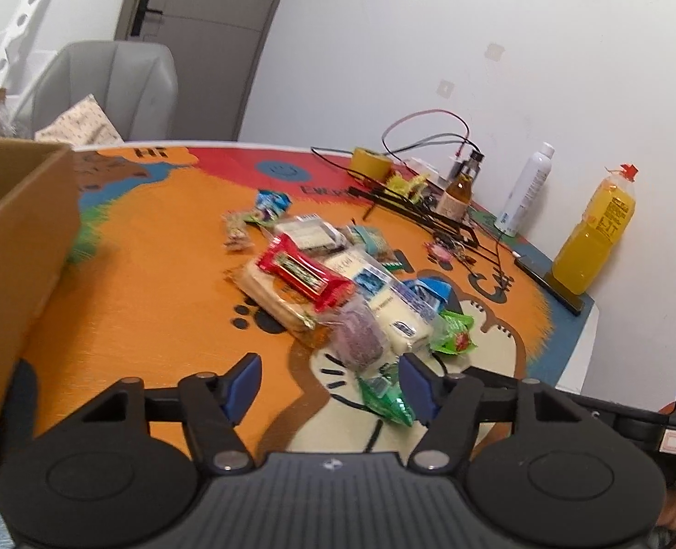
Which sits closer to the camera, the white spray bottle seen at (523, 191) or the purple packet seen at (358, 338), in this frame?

the purple packet

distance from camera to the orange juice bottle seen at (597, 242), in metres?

0.547 m

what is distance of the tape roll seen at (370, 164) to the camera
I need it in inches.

24.9 in

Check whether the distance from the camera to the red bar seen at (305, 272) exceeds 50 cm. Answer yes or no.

no

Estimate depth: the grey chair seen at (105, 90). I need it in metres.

0.775 m

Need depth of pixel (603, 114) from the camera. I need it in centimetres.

58.1 cm

